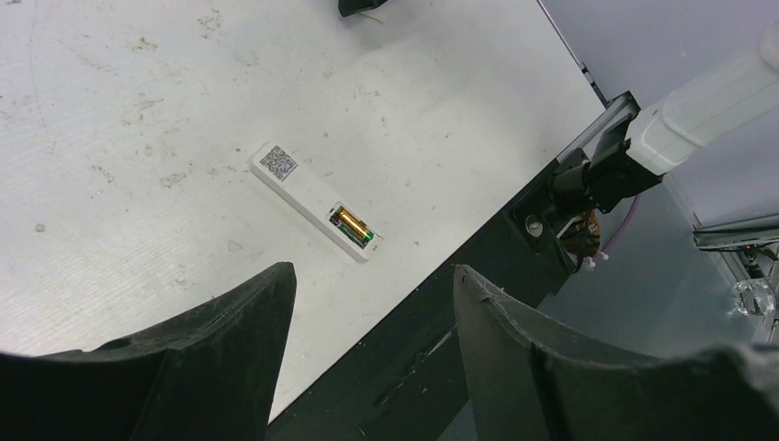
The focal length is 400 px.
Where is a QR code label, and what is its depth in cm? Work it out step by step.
Pixel: (276, 161)
Endpoints: (268, 153), (289, 174)
Size in pixels = sqrt((289 - 268)**2 + (174 - 153)**2) = 30 px
Physical size ~ 2.8 cm
Distance from the camera = focal length * physical size / size in pixels = 400 * 2.8 / 30 = 37.3 cm
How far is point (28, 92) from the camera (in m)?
0.322
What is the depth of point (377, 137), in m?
0.462
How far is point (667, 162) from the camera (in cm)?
41.4
